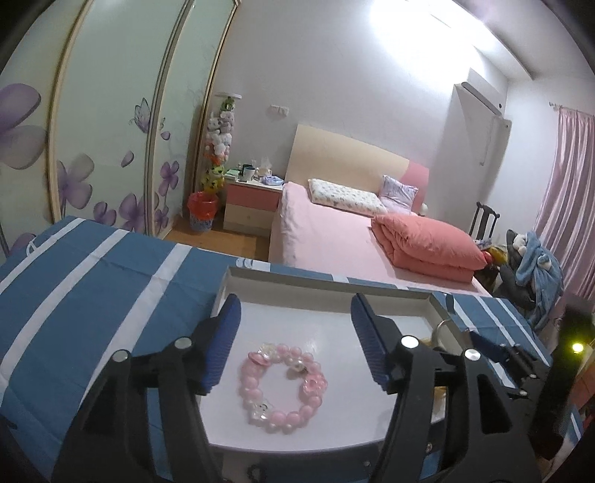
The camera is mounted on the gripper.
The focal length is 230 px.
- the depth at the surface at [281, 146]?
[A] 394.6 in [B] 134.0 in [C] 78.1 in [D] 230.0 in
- C
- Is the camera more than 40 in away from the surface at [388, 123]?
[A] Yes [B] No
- A
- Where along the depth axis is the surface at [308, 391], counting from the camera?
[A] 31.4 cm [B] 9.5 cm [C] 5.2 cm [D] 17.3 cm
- D
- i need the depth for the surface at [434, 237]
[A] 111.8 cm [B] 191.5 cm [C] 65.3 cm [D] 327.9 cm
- A
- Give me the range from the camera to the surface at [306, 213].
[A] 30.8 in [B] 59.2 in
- B
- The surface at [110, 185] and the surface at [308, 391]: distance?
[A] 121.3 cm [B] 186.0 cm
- A
